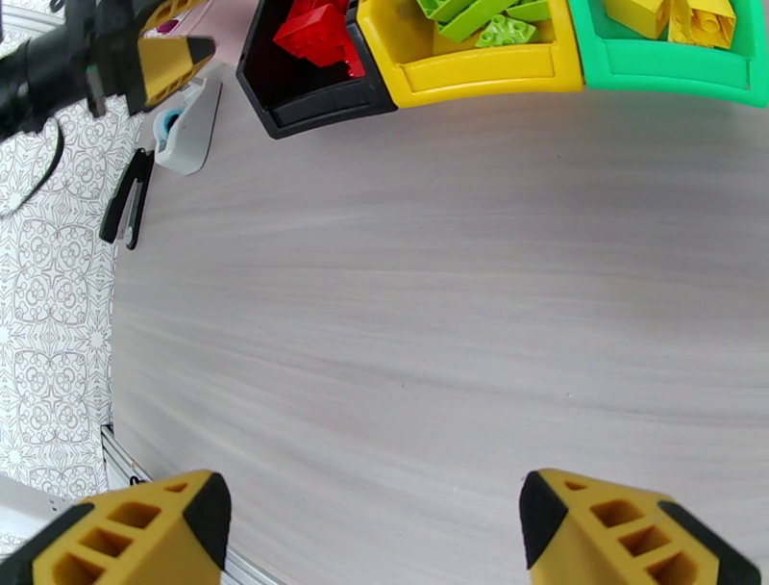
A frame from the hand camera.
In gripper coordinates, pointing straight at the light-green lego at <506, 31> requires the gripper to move up.
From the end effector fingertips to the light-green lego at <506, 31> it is 0.252 m.
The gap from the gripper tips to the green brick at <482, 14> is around 0.265 m.
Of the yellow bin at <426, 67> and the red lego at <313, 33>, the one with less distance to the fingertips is the yellow bin.
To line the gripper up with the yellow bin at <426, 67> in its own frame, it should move 0.024 m to the right and 0.107 m up.
